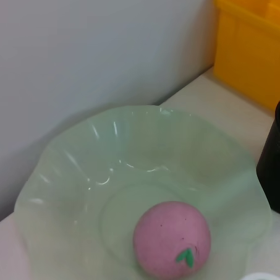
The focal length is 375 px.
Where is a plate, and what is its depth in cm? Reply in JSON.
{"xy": [92, 169], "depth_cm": 39.8}
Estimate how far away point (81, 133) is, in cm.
38.3
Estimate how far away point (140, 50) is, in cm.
40.7
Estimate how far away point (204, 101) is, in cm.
48.9
